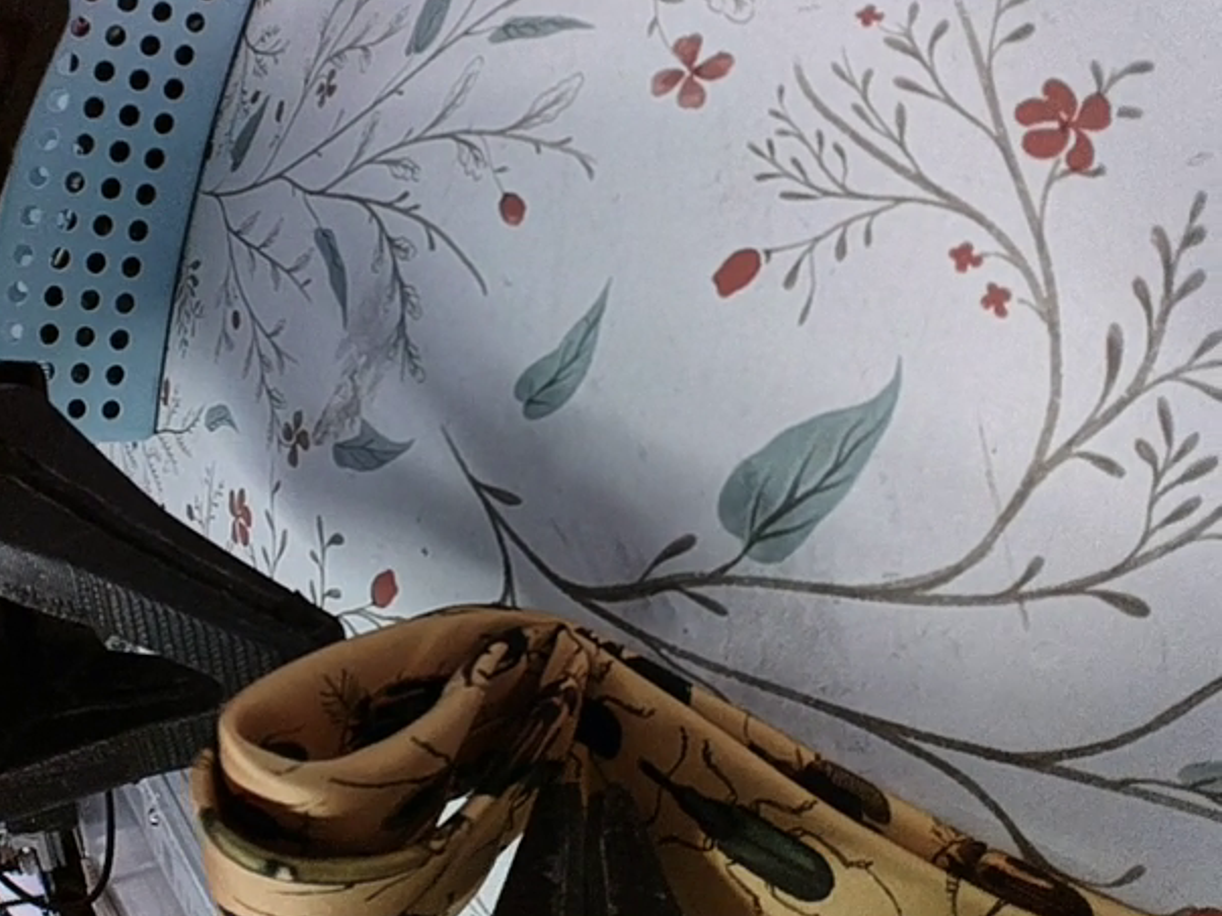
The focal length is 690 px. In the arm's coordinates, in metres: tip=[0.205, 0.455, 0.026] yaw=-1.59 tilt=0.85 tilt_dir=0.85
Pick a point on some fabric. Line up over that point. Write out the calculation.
Fabric: at (341, 762)
Spot straight below the gripper: (586, 809)
Gap right in the picture ≈ -0.004 m
Gap up in the picture ≈ 0.017 m
Picture right, in the arm's axes = (cos(yaw), sin(yaw)) = (cos(-1.59), sin(-1.59)) = (-0.019, -1.000)
Picture up, in the arm's axes = (-sin(yaw), cos(yaw)) = (1.000, -0.019)
Move = gap right · picture right + gap up · picture up = -0.004 · (-0.019, -1.000) + 0.017 · (1.000, -0.019) = (0.017, 0.004) m
Target = tip + move = (0.205, 0.455) + (0.017, 0.004) = (0.222, 0.459) m
Length of the move = √(0.017² + 0.004²) = 0.017 m
Already lined up (within 0.02 m)? 0.017 < 0.02, so yes
